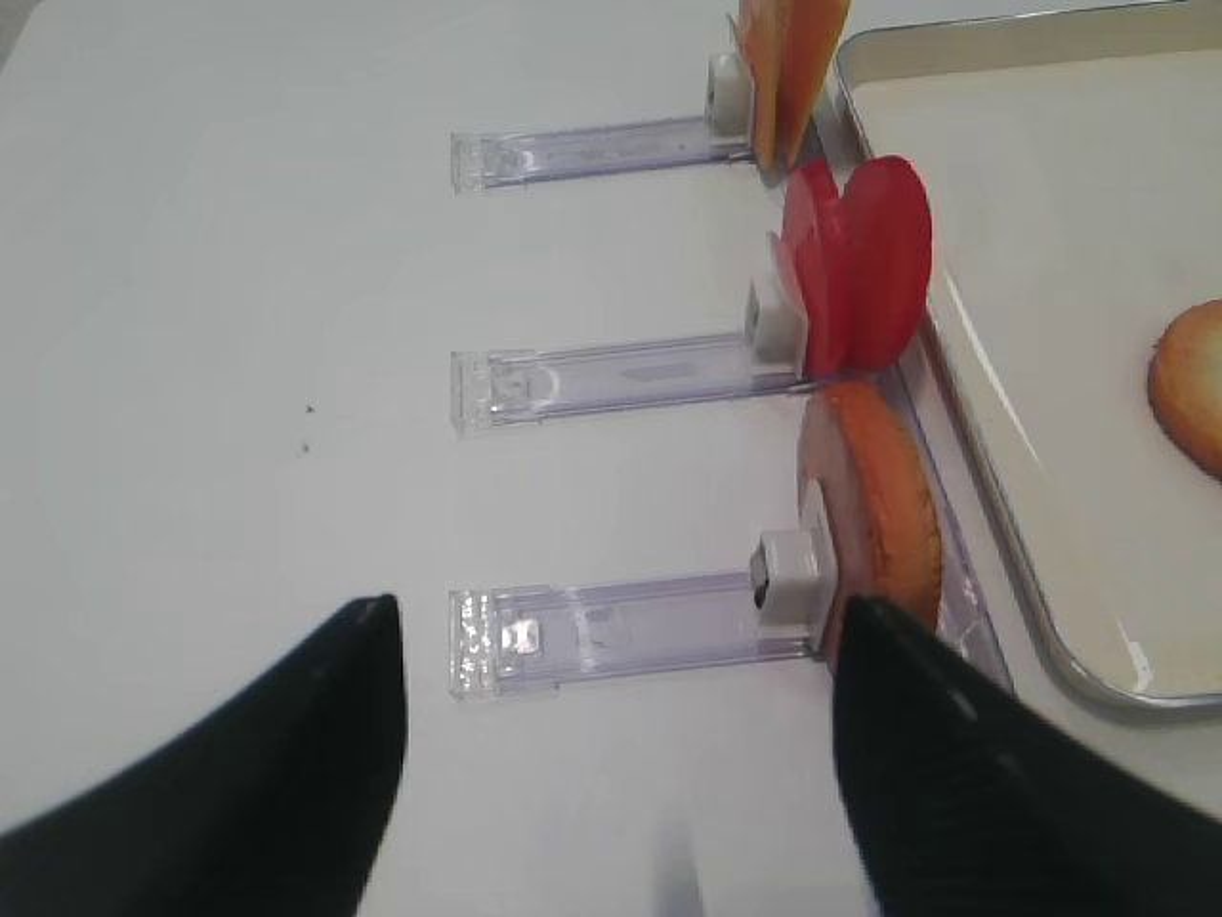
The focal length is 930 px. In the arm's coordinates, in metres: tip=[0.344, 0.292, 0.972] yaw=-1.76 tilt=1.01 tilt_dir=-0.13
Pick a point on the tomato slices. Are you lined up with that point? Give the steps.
Tomato slices: at (863, 258)
Where the gripper would land if lowered straight down: (676, 902)
Offset right in the picture ~ 0.078 m
Offset up in the picture ~ 0.191 m
Picture right, in the arm's axes = (cos(yaw), sin(yaw)) = (cos(-1.76), sin(-1.76)) = (-0.188, -0.982)
Picture up, in the arm's axes = (-sin(yaw), cos(yaw)) = (0.982, -0.188)
Move = offset right * picture right + offset up * picture up = 0.078 * (-0.188, -0.982) + 0.191 * (0.982, -0.188) = (0.173, -0.113) m
Target = tip + move = (0.344, 0.292) + (0.173, -0.113) = (0.517, 0.179) m
Distance to move = sqrt(0.173**2 + (-0.113)**2) = 0.207 m
Lined up (within 0.02 m)? 0.207 >= 0.02, so no
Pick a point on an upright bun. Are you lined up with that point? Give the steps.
Upright bun: at (883, 512)
Where the gripper would land if lowered straight down: (676, 902)
Offset right in the picture ~ 0.061 m
Offset up in the picture ~ 0.075 m
Picture right, in the arm's axes = (cos(yaw), sin(yaw)) = (cos(-1.76), sin(-1.76)) = (-0.188, -0.982)
Picture up, in the arm's axes = (-sin(yaw), cos(yaw)) = (0.982, -0.188)
Move = offset right * picture right + offset up * picture up = 0.061 * (-0.188, -0.982) + 0.075 * (0.982, -0.188) = (0.062, -0.074) m
Target = tip + move = (0.344, 0.292) + (0.062, -0.074) = (0.406, 0.218) m
Distance to move = sqrt(0.062**2 + (-0.074)**2) = 0.097 m
Lined up (within 0.02 m)? 0.097 >= 0.02, so no
